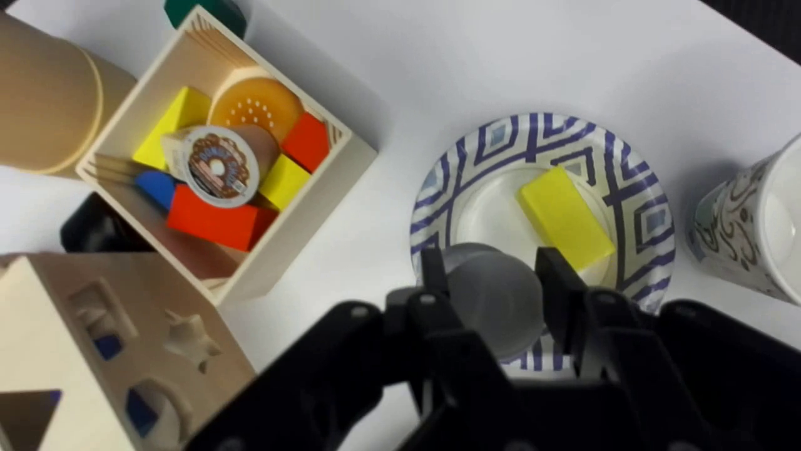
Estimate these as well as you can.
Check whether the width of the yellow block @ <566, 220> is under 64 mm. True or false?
true
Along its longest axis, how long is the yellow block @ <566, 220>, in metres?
0.059 m
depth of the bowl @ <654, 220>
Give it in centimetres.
25.9 cm
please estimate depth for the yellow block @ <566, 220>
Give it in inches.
10.5 in
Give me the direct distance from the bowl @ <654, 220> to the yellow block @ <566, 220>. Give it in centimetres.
4.7 cm
